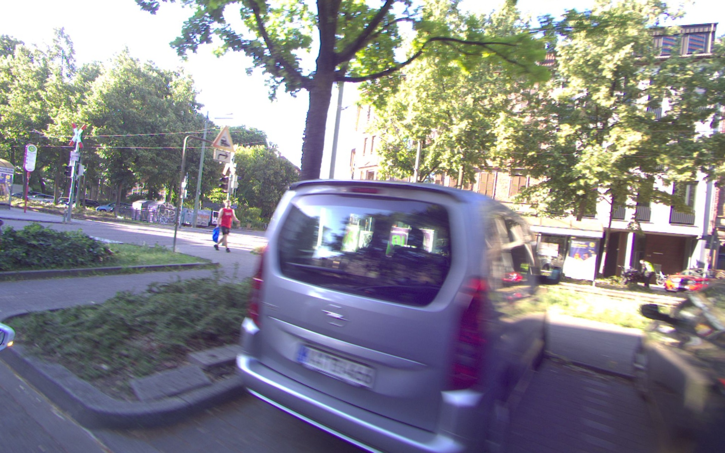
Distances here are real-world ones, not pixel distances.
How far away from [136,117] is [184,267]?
3096 centimetres

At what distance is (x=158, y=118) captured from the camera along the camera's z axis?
33512mm

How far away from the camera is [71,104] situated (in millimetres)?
32473

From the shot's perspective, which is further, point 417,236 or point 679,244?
point 679,244

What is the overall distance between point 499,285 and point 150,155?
119ft

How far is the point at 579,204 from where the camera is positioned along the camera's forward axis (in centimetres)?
1974

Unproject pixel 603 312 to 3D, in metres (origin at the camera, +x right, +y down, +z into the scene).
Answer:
(5.16, 1.57, 8.04)

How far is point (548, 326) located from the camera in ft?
14.6

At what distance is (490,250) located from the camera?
1.98 m

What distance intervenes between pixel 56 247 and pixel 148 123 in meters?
31.8

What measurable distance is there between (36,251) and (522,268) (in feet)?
26.3

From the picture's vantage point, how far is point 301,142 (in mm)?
5916

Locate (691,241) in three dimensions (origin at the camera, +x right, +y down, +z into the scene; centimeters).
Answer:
(2548, 34, 2903)

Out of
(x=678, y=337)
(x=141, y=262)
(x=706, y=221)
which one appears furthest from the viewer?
(x=706, y=221)

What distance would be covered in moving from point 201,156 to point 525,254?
3401cm

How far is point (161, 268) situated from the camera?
8.09m

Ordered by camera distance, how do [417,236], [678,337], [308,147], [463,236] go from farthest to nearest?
[308,147] > [678,337] > [417,236] > [463,236]

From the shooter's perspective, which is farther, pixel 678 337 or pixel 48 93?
pixel 48 93

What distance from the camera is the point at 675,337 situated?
11.4 ft

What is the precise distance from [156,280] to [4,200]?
24.3 metres

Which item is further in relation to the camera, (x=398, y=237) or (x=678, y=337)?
(x=678, y=337)

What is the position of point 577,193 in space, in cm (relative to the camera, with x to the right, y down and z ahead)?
(1076, -212, 1877)

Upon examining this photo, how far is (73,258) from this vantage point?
6988 millimetres
